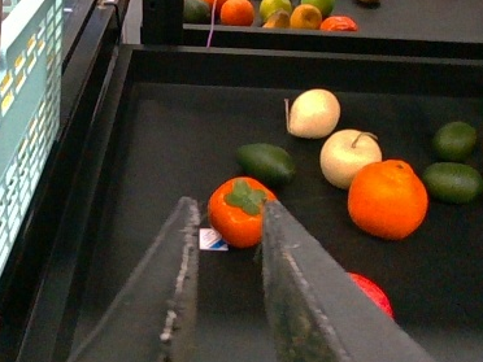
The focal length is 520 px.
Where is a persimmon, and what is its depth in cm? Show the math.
Location: (238, 227)
Edge pixels: (227, 242), (250, 178)
Span in the image = √((250 - 227)² + (242 - 178)²) = 68 px
Actual span ≈ 8.3 cm
Distance = focal length · actual span / span in the image = 520 · 8.3 / 68 = 63.5 cm
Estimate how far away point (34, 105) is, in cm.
42.1
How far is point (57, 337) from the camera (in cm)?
45.1
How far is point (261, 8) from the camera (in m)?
1.234
